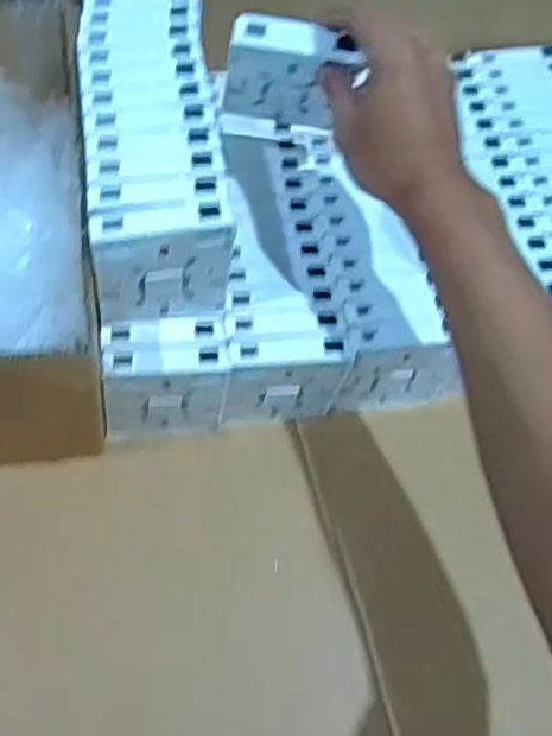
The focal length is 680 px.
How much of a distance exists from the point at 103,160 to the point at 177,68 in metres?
0.10

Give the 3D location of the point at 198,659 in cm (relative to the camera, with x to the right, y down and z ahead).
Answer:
(-5.3, 19.3, 44.0)

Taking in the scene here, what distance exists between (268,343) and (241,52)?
0.20 metres

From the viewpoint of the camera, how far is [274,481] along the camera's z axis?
0.51m

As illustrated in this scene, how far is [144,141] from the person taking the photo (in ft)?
1.42

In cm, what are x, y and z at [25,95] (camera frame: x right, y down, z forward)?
(-21.1, -22.7, 54.8)

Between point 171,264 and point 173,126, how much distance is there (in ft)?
0.31

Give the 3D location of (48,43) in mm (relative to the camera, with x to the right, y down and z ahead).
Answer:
(-186, -262, 535)

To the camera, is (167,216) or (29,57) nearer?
(167,216)

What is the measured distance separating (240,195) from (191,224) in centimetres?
14.6

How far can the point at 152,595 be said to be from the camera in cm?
45.0

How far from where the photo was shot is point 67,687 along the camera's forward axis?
0.41 m

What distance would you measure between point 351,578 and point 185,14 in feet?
1.39

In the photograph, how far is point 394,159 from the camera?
1.366 feet

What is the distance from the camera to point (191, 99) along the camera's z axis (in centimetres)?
45.9

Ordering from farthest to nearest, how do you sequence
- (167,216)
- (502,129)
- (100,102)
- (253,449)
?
(502,129) > (253,449) > (100,102) > (167,216)

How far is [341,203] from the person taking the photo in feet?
1.83

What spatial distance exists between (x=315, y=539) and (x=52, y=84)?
1.378 ft

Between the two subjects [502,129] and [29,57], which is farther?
[502,129]

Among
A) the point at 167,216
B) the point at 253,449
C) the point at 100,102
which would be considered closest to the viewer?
the point at 167,216

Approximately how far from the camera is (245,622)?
0.45 m

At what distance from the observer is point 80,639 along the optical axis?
0.43 m

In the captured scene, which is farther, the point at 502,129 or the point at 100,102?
the point at 502,129
